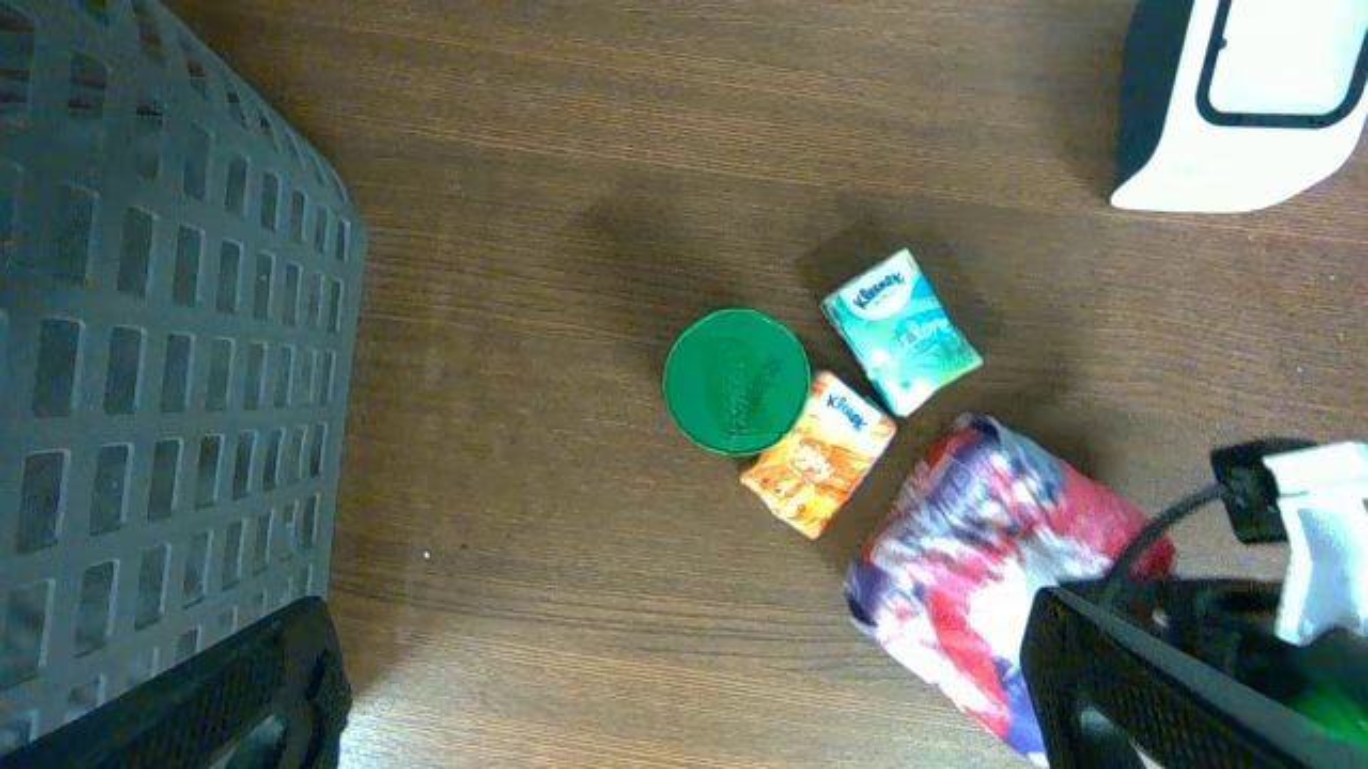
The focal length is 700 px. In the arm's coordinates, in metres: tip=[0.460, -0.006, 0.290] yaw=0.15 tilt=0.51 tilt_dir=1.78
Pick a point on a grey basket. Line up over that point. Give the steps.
Grey basket: at (182, 231)
Spot straight below the gripper: (701, 471)
Offset right in the picture ≈ -0.179 m
Offset up in the picture ≈ 0.093 m
Picture right, in the arm's axes = (cos(yaw), sin(yaw)) = (cos(0.15), sin(0.15)) = (0.989, 0.149)
Picture up, in the arm's axes = (-sin(yaw), cos(yaw)) = (-0.149, 0.989)
Move = offset right × picture right + offset up × picture up = -0.179 × (0.989, 0.149) + 0.093 × (-0.149, 0.989) = (-0.191, 0.065) m
Target = tip + move = (0.460, -0.006) + (-0.191, 0.065) = (0.269, 0.059) m
Distance to move = √((-0.191)² + 0.065²) = 0.202 m
Lined up before the move (within 0.02 m)? 0.202 ≥ 0.02, so no
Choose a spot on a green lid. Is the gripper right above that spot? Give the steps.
Green lid: at (738, 374)
Spot straight below the gripper: (701, 471)
Offset right in the picture ≈ 0.018 m
Offset up in the picture ≈ 0.050 m
Picture right, in the arm's axes = (cos(yaw), sin(yaw)) = (cos(0.15), sin(0.15)) = (0.989, 0.149)
Picture up, in the arm's axes = (-sin(yaw), cos(yaw)) = (-0.149, 0.989)
Move = offset right × picture right + offset up × picture up = 0.018 × (0.989, 0.149) + 0.050 × (-0.149, 0.989) = (0.010, 0.052) m
Target = tip + move = (0.460, -0.006) + (0.010, 0.052) = (0.470, 0.046) m
Distance to move = √(0.010² + 0.052²) = 0.053 m
Lined up (within 0.02 m)? 0.053 ≥ 0.02, so no
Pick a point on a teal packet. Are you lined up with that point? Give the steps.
Teal packet: at (885, 312)
Spot straight below the gripper: (701, 471)
Offset right in the picture ≈ 0.096 m
Offset up in the picture ≈ 0.086 m
Picture right, in the arm's axes = (cos(yaw), sin(yaw)) = (cos(0.15), sin(0.15)) = (0.989, 0.149)
Picture up, in the arm's axes = (-sin(yaw), cos(yaw)) = (-0.149, 0.989)
Move = offset right × picture right + offset up × picture up = 0.096 × (0.989, 0.149) + 0.086 × (-0.149, 0.989) = (0.082, 0.099) m
Target = tip + move = (0.460, -0.006) + (0.082, 0.099) = (0.542, 0.093) m
Distance to move = √(0.082² + 0.099²) = 0.129 m
Lined up (within 0.02 m)? 0.129 ≥ 0.02, so no
